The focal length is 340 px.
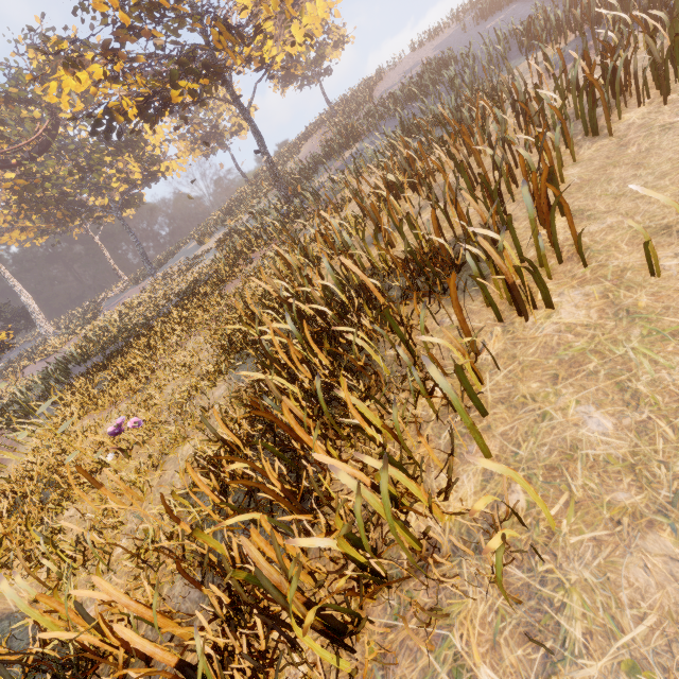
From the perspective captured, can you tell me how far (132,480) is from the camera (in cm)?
640

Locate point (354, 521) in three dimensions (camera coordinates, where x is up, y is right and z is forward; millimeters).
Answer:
(-1659, 140, 3096)

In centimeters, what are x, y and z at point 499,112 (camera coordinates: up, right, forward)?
(552, 389, 827)

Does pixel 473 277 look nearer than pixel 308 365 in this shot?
Yes

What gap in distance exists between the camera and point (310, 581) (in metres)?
2.90

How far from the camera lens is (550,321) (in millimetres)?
3508

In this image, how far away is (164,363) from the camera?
33.5ft

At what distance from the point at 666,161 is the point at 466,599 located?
566 centimetres

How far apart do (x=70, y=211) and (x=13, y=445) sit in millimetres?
28823

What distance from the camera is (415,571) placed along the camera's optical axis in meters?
2.51

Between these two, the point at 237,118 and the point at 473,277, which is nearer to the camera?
the point at 473,277

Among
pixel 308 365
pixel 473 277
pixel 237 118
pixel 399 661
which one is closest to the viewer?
pixel 399 661

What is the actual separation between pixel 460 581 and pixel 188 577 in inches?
100

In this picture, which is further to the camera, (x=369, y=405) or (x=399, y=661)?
(x=369, y=405)

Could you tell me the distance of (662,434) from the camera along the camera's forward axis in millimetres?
2271

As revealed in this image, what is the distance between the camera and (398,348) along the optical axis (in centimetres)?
360

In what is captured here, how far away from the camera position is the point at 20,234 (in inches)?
1505

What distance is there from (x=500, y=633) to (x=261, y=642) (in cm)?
171

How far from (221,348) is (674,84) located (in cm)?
1035

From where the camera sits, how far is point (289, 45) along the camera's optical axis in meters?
14.5

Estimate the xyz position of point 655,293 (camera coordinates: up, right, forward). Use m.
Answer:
(0.42, 2.87, 3.09)

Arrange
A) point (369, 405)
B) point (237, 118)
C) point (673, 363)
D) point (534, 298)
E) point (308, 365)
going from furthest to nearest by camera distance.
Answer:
1. point (237, 118)
2. point (308, 365)
3. point (369, 405)
4. point (534, 298)
5. point (673, 363)

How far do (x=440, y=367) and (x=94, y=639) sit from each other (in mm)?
4154
